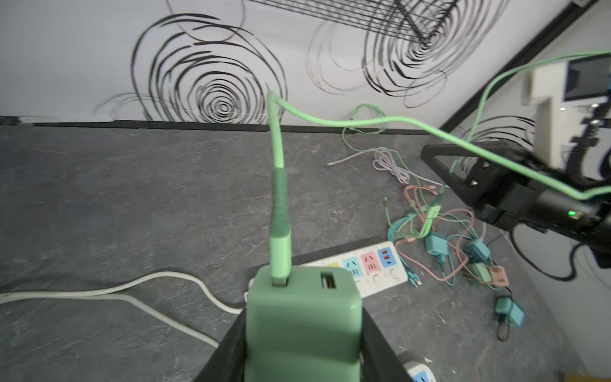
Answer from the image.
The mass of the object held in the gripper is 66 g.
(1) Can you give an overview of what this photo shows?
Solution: A gripper holds a boxy green object with a cord coming out of its top, above a grey surface. Behind it are a white strip with coloured squares and a tangle of colourful cords with small blocks on their ends. A robot arm is on the right, and dark curved lines mark the white wall at the back.
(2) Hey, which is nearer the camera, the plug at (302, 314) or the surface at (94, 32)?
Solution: plug at (302, 314)
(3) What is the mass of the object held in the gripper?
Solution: 66 g
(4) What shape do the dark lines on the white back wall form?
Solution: Concentric rings or spirals
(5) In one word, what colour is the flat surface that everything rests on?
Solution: Grey
